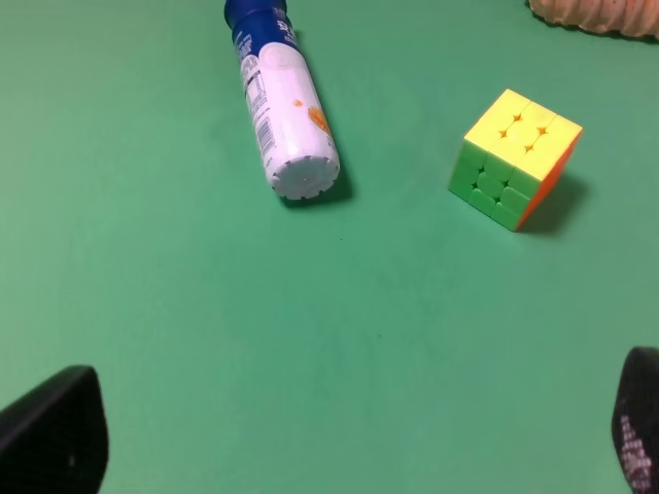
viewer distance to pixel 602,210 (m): 0.43
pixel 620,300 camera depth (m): 0.40
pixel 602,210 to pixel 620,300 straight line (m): 0.07
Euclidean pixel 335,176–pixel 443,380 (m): 0.15
